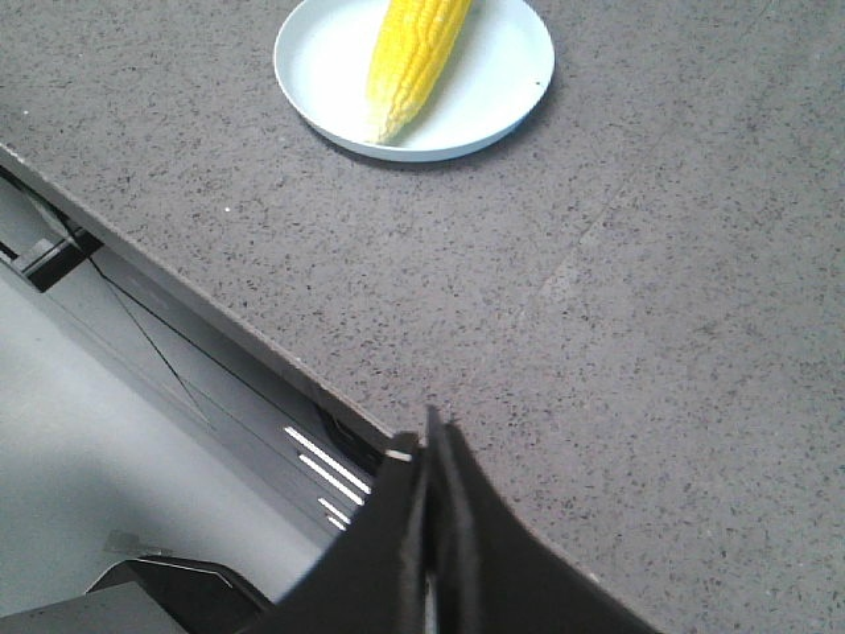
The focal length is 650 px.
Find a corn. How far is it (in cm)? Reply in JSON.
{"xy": [412, 54], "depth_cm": 39.5}
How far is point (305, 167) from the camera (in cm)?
40.3
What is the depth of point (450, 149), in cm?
38.7
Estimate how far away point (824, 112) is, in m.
0.433
